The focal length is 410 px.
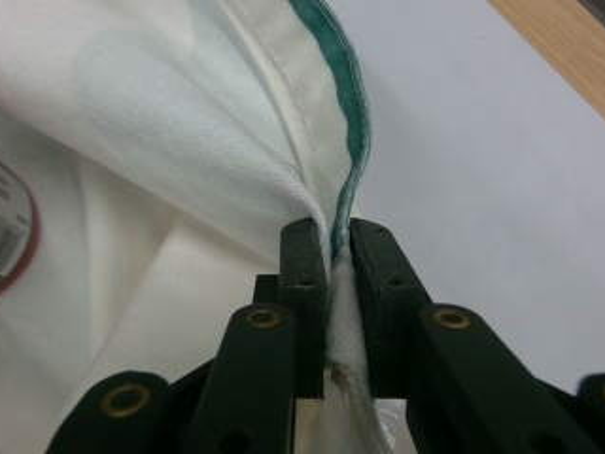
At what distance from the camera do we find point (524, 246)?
0.210 meters

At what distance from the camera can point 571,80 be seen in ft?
0.908

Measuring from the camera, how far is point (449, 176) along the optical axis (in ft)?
0.698

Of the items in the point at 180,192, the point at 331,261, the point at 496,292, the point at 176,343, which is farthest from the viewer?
the point at 496,292

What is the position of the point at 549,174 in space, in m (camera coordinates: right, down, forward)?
(0.135, -0.029, 0.227)

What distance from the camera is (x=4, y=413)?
0.483 ft

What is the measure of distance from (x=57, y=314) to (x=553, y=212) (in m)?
0.241

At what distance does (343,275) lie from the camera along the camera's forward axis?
0.092m

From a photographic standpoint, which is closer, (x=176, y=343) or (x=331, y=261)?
(x=331, y=261)

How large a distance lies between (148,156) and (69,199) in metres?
0.082

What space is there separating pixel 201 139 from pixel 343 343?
0.061 m

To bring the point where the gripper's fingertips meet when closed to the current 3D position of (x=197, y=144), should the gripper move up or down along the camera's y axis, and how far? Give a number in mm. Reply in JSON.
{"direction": "up", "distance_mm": 28}

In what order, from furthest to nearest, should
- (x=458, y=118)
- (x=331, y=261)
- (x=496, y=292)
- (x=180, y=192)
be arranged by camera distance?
(x=458, y=118), (x=496, y=292), (x=180, y=192), (x=331, y=261)

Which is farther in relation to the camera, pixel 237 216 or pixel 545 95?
pixel 545 95

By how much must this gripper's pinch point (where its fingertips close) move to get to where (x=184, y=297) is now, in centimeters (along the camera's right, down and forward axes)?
(-5.4, 2.2, 5.1)

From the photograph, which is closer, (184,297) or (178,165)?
(178,165)

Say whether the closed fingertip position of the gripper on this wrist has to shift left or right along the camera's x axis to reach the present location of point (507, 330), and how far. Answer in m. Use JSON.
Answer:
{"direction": "right", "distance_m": 0.090}

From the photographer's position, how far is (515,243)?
0.689ft

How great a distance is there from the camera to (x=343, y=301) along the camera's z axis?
3.43 inches

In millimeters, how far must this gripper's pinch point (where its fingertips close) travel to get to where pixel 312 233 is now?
18

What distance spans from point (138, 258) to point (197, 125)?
8.2 cm

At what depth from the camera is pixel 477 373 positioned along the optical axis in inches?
2.22

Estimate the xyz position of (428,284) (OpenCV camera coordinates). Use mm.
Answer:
(59, 27, 193)

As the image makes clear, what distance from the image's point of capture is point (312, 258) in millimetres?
86

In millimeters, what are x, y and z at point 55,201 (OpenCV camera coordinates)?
(-103, -11, 169)

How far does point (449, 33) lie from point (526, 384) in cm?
23.7

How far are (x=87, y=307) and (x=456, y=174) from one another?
18.3 centimetres
